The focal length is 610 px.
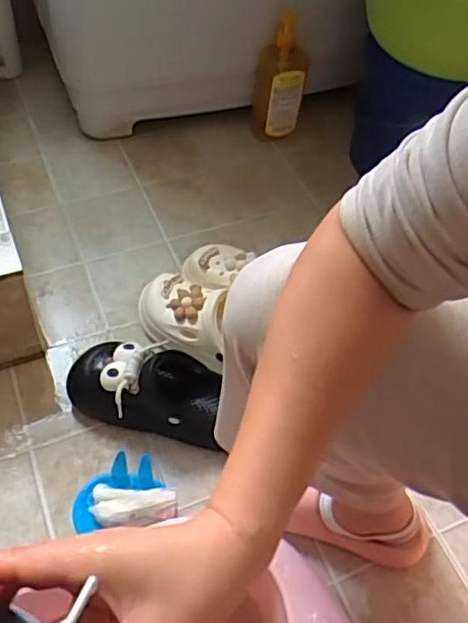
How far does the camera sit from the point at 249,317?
451 millimetres

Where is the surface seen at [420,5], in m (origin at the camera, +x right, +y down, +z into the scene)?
(0.288, -0.470, 0.918)

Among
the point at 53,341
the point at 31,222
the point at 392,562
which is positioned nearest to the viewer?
the point at 392,562

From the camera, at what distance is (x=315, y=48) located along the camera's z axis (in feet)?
3.463

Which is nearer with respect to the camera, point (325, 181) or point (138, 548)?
point (138, 548)

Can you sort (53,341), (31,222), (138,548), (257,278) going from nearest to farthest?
(138,548)
(257,278)
(53,341)
(31,222)

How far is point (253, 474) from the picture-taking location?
1.102ft

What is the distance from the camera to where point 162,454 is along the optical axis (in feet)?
2.724

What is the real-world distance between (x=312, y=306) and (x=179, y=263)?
26.75 inches

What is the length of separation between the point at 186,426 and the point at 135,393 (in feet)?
0.256

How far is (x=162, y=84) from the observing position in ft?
3.568

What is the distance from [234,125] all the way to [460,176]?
3.221 feet

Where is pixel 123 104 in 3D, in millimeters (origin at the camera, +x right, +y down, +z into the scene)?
(-205, -382, 1108)

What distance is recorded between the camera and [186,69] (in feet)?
3.498

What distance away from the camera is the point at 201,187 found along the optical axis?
3.684ft

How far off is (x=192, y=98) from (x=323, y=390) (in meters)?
0.928

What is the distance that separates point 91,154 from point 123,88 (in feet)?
0.506

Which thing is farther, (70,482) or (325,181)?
(325,181)

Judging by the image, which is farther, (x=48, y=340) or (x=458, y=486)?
(x=48, y=340)

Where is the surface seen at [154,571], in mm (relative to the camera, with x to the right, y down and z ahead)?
(-38, 124, 300)

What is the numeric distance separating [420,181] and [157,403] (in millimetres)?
551

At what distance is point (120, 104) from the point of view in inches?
43.57

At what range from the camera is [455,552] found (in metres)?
0.784
